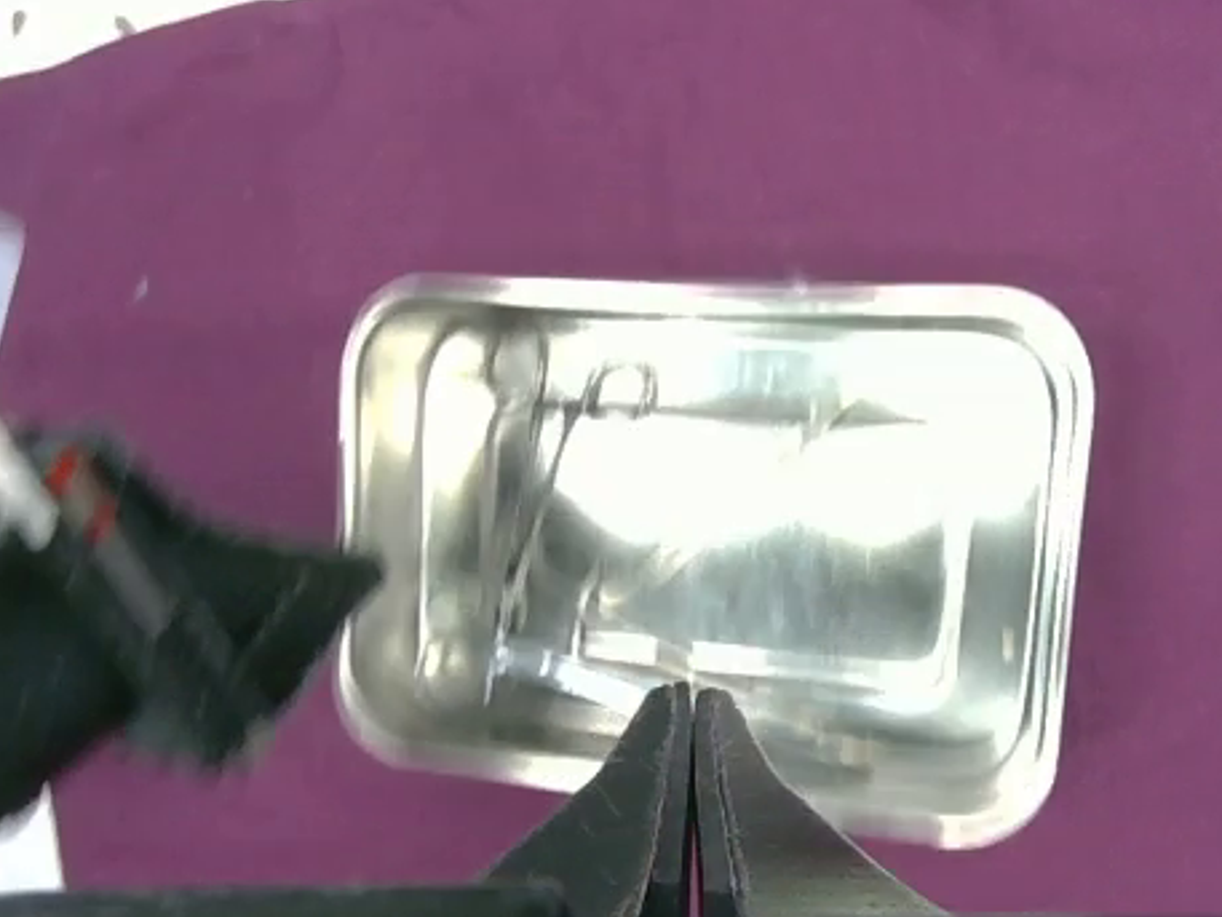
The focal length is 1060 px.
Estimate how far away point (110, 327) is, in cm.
41.9
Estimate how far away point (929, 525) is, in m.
0.35
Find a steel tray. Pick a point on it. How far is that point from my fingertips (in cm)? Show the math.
Where the fingertips would meet: at (693, 713), depth ~ 14.9 cm
Steel tray: at (798, 501), depth ~ 36.0 cm
Ahead = object depth - fingertip depth = 36.0 - 14.9 = 21.1 cm
Right of the fingertips ~ 3.4 cm
Down from the fingertips ~ -4.7 cm
Total distance = sqrt(ahead**2 + right**2 + down**2) = sqrt(21.1**2 + 3.4**2 + (-4.7)**2) = 21.9 cm
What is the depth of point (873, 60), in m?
0.34
